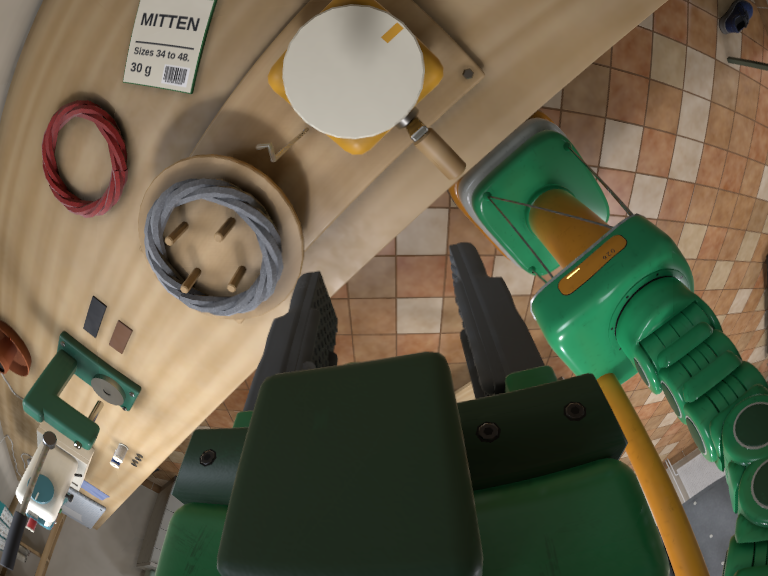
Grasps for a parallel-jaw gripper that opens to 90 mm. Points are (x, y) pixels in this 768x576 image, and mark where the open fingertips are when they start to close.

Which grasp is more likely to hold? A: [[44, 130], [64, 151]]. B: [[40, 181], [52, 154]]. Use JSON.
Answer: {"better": "A", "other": "finger_hits_object"}

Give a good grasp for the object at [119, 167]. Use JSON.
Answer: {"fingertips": [[97, 190], [108, 218]]}

